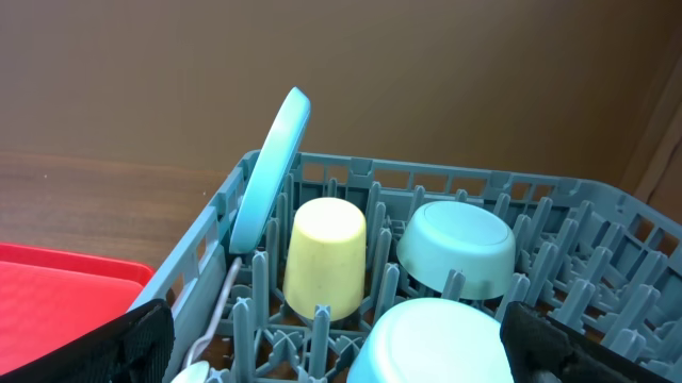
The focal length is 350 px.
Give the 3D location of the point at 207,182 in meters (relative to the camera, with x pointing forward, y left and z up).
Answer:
(0.579, 0.219, 0.013)

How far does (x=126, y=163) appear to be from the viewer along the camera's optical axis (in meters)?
0.623

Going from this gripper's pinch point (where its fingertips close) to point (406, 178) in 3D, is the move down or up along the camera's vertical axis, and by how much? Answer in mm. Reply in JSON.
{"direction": "up", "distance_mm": 52}

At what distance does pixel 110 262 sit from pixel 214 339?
0.500ft

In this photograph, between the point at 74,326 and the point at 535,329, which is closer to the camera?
the point at 535,329

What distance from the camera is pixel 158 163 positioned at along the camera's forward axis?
0.628 meters

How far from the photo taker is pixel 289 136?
0.290 metres

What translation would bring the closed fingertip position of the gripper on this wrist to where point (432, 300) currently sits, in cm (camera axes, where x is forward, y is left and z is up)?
(14.1, -6.5, -4.1)

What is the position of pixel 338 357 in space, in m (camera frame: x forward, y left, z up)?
(0.268, 0.000, -0.131)

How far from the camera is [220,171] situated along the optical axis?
623 mm

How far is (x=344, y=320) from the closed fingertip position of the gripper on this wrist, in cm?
22.0

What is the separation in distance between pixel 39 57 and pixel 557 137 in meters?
0.873

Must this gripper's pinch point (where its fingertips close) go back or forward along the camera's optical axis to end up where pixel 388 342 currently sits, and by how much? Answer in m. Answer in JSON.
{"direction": "forward", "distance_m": 0.105}

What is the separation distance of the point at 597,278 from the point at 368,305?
27.8 centimetres

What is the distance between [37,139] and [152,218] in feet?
1.137

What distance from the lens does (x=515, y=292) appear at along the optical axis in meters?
0.278

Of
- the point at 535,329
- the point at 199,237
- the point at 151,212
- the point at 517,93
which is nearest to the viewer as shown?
the point at 535,329

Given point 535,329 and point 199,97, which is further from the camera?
point 199,97

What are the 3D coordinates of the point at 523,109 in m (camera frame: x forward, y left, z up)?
(0.575, -0.311, 0.137)

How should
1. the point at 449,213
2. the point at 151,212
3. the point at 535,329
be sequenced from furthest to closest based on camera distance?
the point at 151,212 > the point at 449,213 > the point at 535,329

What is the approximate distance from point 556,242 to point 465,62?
301 mm

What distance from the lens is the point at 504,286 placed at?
12.40 inches

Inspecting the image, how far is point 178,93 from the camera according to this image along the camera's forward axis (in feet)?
1.883

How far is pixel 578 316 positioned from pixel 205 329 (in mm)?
315

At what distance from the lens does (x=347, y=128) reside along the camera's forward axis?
595 millimetres

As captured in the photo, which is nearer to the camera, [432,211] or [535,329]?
[535,329]

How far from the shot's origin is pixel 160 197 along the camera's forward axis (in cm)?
52.2
